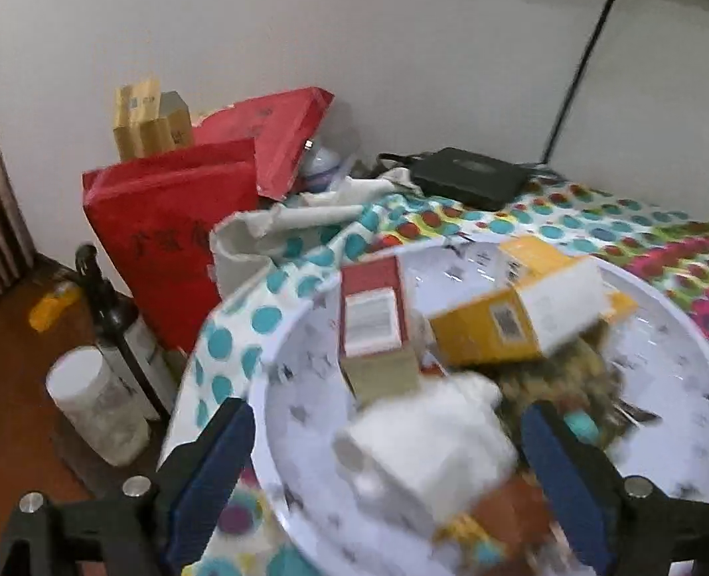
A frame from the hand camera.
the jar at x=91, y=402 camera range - 30.8 cm.
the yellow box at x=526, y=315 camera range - 14.7 cm.
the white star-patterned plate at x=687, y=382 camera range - 16.8 cm.
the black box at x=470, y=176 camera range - 39.5 cm.
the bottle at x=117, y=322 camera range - 33.1 cm.
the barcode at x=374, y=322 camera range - 16.2 cm.
